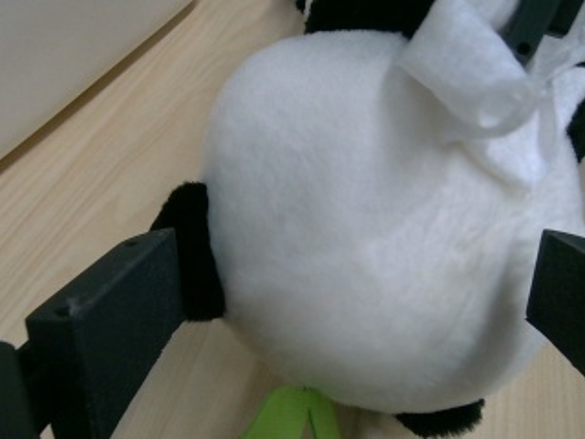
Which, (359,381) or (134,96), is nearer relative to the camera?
(359,381)

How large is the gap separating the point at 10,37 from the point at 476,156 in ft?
0.641

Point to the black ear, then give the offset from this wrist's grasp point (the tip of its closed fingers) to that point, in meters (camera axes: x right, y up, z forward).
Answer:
(192,247), offset (-0.043, 0.000, -0.010)

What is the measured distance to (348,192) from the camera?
0.095 m

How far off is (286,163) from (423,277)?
4.4 centimetres

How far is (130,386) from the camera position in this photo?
7.2cm

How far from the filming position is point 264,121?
0.105m

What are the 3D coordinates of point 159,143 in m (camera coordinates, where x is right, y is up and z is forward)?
(-0.073, 0.042, 0.226)

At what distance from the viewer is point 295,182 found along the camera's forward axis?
0.100 m

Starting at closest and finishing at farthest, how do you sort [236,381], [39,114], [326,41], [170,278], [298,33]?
[170,278] < [326,41] < [236,381] < [39,114] < [298,33]

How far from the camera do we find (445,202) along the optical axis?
9.4 cm

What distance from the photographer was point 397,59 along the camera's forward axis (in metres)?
0.096

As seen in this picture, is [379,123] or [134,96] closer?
[379,123]

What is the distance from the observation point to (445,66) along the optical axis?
3.25 inches

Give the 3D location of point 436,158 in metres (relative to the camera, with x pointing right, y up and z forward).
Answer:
(0.034, 0.015, 0.092)

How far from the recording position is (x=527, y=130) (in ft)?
0.301

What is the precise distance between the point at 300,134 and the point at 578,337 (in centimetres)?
7.3

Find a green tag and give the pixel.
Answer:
[293,412]

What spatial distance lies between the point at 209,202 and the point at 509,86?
0.073 meters
